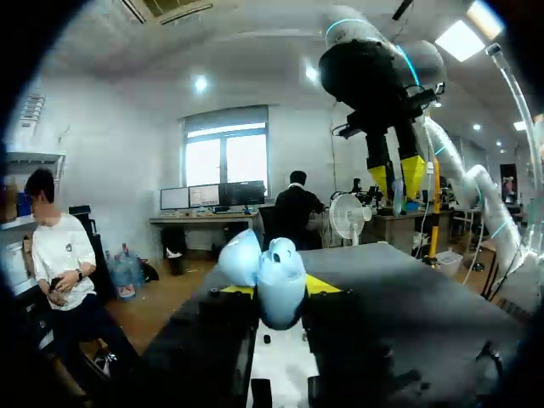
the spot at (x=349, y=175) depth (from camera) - 282 centimeters
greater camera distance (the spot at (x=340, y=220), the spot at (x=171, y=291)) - The spot at (x=171, y=291)
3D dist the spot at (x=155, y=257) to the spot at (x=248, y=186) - 193 centimeters
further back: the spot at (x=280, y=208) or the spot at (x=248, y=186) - The spot at (x=248, y=186)
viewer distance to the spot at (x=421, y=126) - 241 centimeters
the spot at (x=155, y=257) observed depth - 231 centimeters
